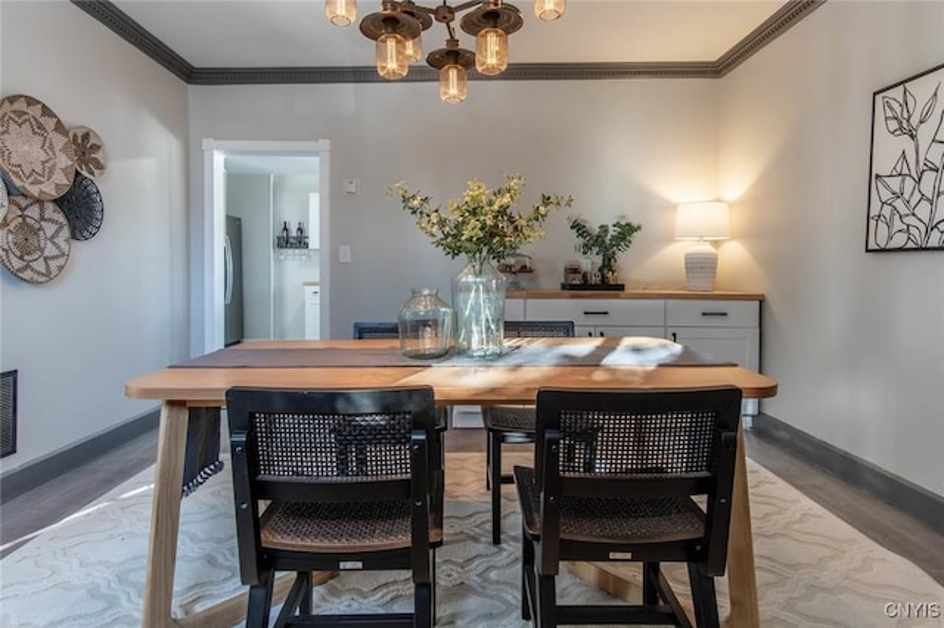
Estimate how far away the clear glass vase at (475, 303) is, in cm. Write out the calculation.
Edges: (477, 261), (477, 357)
Physical span ≈ 32.1 cm
Span in pixels = 357 − 261 = 96 px
Focal length ≈ 510 px
Depth = focal length × physical span / span in pixels = 510 × 32.1 / 96 = 170.5 cm
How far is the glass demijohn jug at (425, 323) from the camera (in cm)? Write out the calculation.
Edges: (425, 287), (425, 359)
Physical span ≈ 23.7 cm
Span in pixels = 359 − 287 = 72 px
Depth = focal length × physical span / span in pixels = 510 × 23.7 / 72 = 167.9 cm
